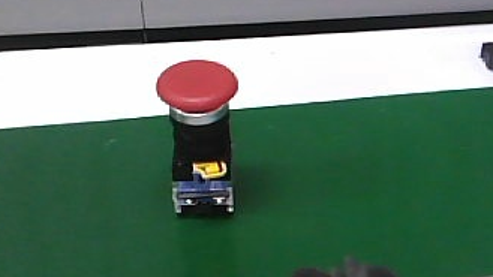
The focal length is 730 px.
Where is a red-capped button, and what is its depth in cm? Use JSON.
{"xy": [195, 87], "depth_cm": 34.5}
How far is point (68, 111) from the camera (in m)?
0.542
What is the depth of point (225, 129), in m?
0.361
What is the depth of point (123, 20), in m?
0.603
